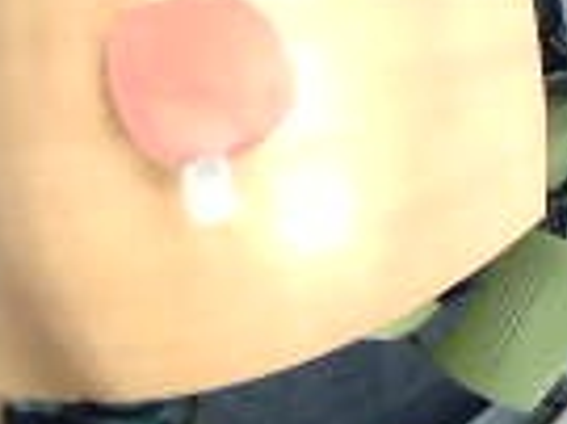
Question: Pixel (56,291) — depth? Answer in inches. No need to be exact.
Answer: 10 in

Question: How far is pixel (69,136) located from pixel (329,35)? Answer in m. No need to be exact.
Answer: 0.24 m

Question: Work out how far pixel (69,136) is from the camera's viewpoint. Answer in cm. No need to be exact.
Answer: 21 cm

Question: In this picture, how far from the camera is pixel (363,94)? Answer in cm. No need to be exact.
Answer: 29 cm

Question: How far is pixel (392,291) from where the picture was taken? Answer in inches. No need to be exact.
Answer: 15 in

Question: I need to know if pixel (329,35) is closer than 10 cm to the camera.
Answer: nope

